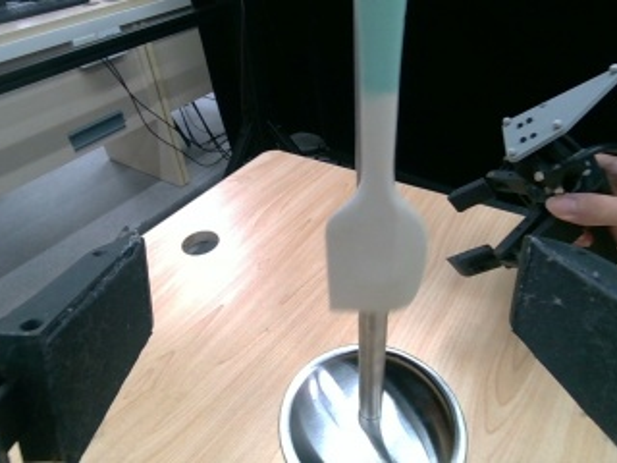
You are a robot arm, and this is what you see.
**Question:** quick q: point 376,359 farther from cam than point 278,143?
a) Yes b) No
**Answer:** b)

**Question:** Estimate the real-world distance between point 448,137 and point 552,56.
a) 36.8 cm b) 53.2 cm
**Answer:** a)

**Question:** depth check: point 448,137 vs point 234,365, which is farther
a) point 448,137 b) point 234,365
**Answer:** a)

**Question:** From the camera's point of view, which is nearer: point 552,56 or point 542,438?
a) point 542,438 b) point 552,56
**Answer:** a)

